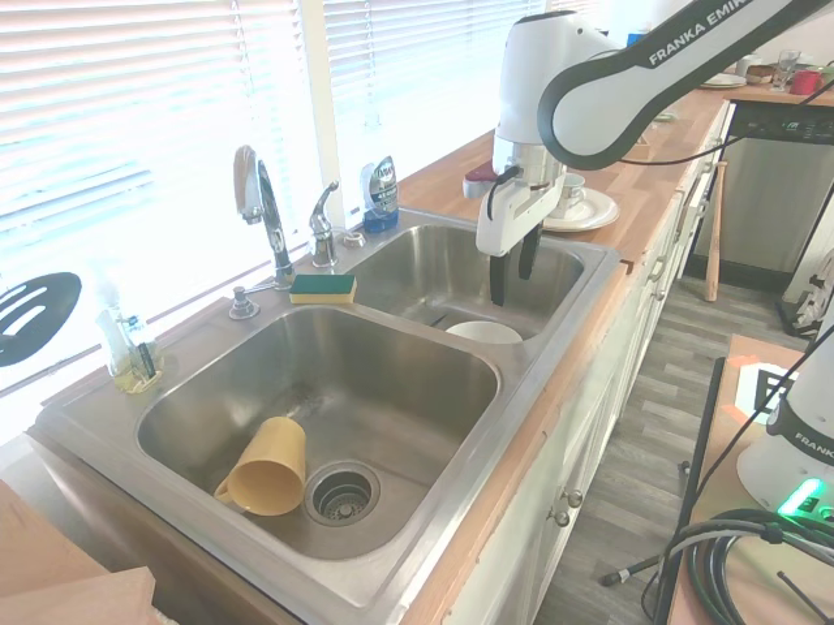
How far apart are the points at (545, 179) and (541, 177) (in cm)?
0.6
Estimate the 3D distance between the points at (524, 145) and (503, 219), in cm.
9.0
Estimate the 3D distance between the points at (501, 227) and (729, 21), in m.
0.281
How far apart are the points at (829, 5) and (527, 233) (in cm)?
40.1
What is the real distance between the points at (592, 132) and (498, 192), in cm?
14.1
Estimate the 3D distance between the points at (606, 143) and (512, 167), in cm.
15.3
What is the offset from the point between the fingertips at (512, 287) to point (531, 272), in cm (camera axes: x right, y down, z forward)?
3.1, -2.2, 1.8
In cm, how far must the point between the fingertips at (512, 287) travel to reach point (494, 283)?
6.1
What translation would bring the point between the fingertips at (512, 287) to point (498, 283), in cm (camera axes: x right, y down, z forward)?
-3.0, -0.3, -5.4
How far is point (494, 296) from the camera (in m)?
0.726
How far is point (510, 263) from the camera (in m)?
0.689
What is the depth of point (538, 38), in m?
0.548
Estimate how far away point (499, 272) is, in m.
0.693
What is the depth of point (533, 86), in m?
0.570
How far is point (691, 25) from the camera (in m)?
0.427
